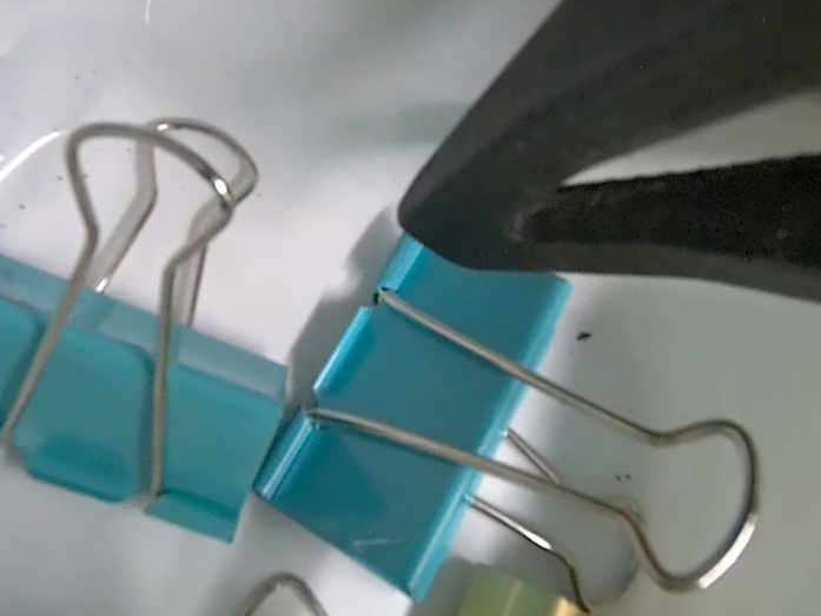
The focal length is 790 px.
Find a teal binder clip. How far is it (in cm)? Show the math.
Location: (71, 377)
Endpoints: (59, 484), (178, 119)
Apparent size = sqrt((178 - 59)^2 + (484 - 119)^2) = 384 px
Real size ≈ 5.6 cm
Depth = focal length * real size / apparent size = 790 * 5.6 / 384 = 11.5 cm
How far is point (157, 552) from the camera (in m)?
0.125
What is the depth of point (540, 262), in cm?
10.2
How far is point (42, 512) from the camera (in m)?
0.121
